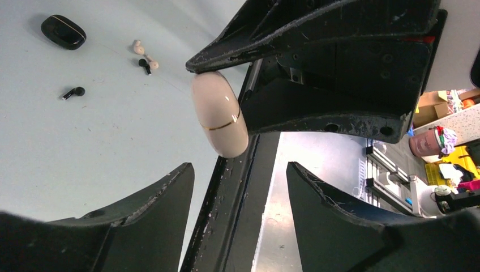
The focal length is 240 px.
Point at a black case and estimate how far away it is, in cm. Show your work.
Location: (60, 29)
Endpoints: (56, 43), (71, 21)
Size in the image = √((71 - 56)² + (43 - 21)²) = 27 px
Real size ≈ 4.2 cm
Depth = focal length · real size / size in the image = 240 · 4.2 / 27 = 37.3 cm
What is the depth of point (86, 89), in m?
0.386
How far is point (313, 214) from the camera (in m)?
0.090
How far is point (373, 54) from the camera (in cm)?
14.1
